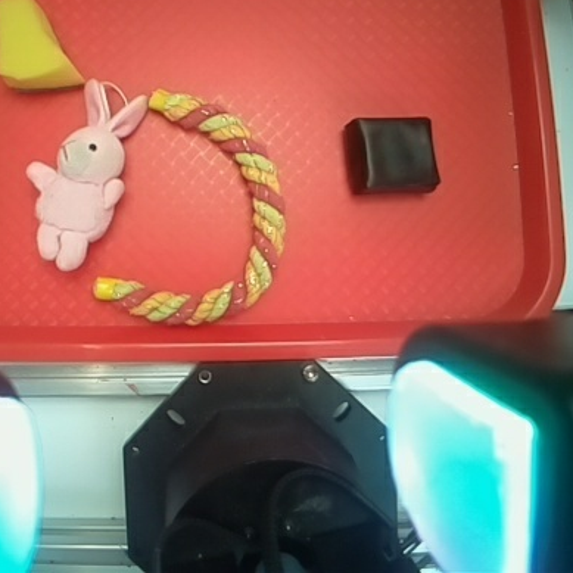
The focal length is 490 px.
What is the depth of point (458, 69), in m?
0.30
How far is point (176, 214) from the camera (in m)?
0.29
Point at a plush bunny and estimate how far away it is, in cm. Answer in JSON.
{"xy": [78, 178], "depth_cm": 25.9}
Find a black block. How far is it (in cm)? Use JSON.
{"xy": [391, 155], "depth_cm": 27.2}
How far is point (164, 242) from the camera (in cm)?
28.8
